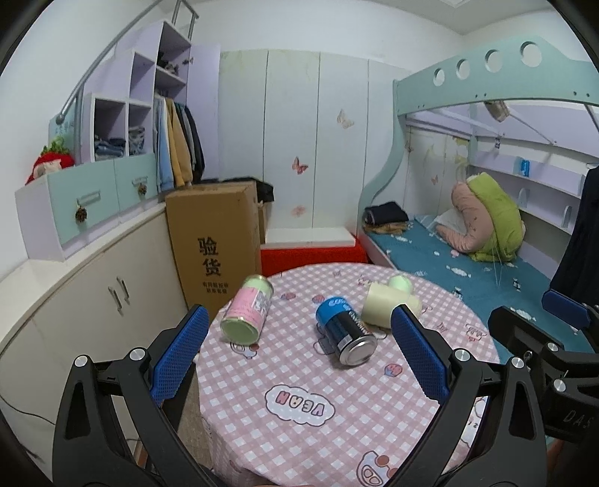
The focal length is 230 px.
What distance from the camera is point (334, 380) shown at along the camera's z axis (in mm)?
297

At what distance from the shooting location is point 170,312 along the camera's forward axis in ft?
3.48

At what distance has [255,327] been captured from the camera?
34.6cm

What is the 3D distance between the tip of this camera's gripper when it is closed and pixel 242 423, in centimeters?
23.5

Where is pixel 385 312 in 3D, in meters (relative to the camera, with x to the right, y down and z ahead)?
(0.150, 0.126, 0.373)

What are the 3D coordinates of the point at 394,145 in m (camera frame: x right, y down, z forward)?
(0.768, -0.784, 1.651)

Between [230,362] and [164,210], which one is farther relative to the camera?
[164,210]

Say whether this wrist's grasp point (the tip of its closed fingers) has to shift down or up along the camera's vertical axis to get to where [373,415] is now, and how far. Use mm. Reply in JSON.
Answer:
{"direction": "down", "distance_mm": 200}

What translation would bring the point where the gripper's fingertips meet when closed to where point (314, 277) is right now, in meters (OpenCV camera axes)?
(0.037, 0.056, 0.451)

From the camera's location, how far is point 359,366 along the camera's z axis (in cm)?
31.9

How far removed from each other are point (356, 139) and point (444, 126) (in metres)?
0.88

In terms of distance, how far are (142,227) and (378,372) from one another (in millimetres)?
1020

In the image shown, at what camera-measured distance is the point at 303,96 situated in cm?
149.4

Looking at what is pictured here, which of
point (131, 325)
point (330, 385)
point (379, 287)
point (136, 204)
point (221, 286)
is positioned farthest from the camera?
point (221, 286)

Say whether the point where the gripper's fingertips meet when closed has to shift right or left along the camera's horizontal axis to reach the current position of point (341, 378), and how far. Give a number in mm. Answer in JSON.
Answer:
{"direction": "right", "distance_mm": 64}

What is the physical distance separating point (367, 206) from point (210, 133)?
1.36m

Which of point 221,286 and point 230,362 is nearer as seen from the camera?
point 230,362

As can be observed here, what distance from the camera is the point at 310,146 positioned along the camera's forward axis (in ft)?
5.41

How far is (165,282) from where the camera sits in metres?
1.04

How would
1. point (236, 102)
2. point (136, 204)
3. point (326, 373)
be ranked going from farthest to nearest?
point (236, 102) → point (136, 204) → point (326, 373)

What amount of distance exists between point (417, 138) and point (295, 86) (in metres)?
1.10

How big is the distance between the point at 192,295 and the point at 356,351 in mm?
1185

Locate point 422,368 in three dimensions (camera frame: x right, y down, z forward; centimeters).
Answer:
(5.0, 5.2, 7.3)

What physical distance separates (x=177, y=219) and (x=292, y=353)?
969mm

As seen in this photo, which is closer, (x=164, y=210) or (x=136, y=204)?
(x=136, y=204)

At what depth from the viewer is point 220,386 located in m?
0.28

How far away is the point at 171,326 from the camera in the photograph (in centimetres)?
104.6
